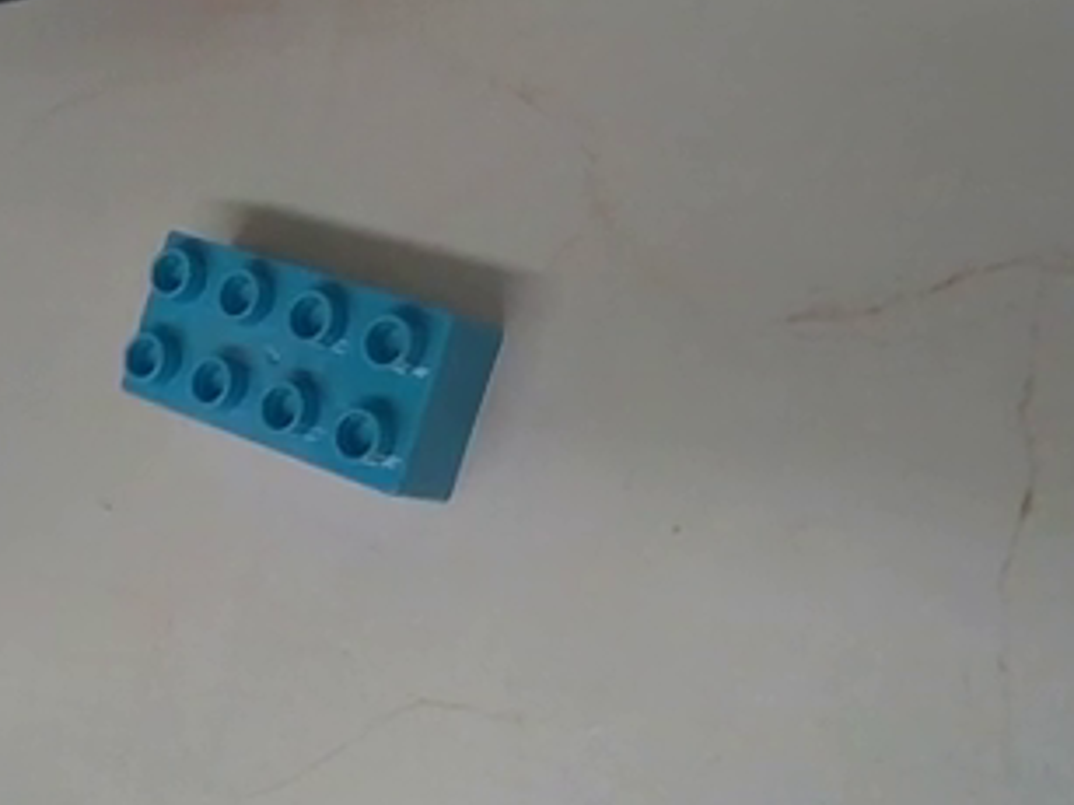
* **the blue lego aperture needed:** 3.2 cm
* **the white table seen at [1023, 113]/the blue lego closer to camera:** the white table
